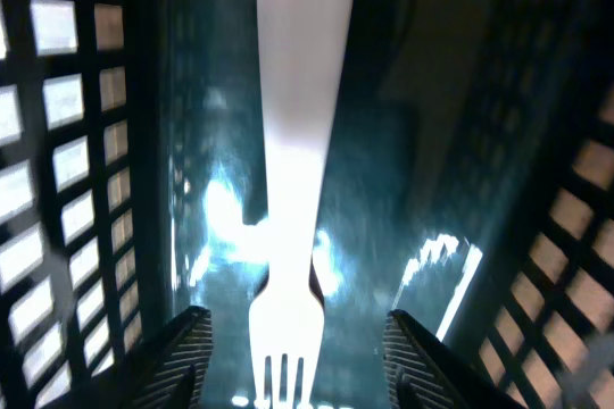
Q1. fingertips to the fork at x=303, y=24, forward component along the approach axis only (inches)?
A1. approximately 0.6 in

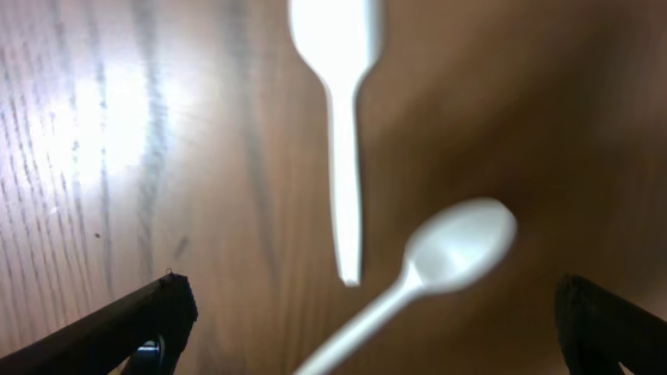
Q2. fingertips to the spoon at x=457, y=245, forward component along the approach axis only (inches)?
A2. approximately 3.8 in

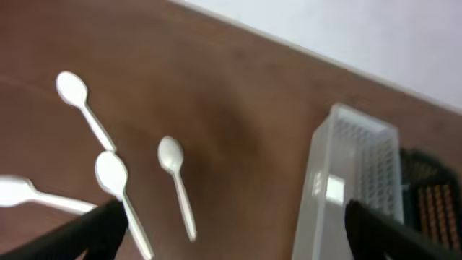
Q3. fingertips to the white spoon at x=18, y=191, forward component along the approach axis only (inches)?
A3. approximately 7.0 in

